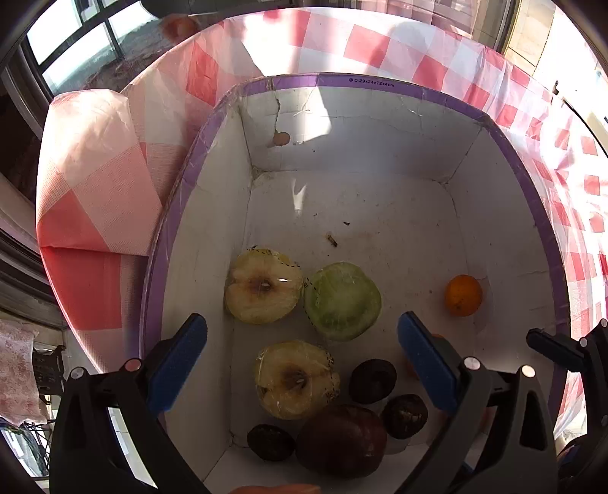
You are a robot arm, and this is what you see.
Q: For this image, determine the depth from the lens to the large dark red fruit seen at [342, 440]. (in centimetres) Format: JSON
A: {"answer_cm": 11.3}
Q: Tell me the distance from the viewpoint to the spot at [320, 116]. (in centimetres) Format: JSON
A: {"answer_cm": 19.5}
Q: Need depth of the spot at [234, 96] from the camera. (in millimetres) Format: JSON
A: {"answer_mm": 152}
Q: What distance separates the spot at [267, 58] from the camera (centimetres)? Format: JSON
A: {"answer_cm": 21.7}
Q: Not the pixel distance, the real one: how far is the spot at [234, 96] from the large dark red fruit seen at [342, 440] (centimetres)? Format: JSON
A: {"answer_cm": 26.1}
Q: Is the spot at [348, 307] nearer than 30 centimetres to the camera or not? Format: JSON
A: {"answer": true}
